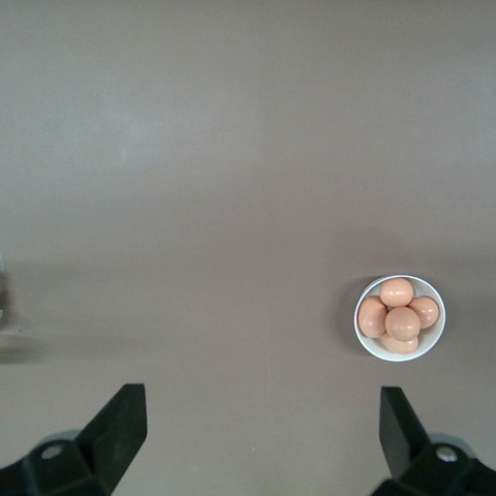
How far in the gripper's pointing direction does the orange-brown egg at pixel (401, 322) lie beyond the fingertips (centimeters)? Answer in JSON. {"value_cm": 32.1}
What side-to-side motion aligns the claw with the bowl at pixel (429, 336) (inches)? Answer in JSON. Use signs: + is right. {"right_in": 7.7}
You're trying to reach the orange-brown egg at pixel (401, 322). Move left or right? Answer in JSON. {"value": "right"}
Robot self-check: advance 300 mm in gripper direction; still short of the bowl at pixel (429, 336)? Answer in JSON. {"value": true}
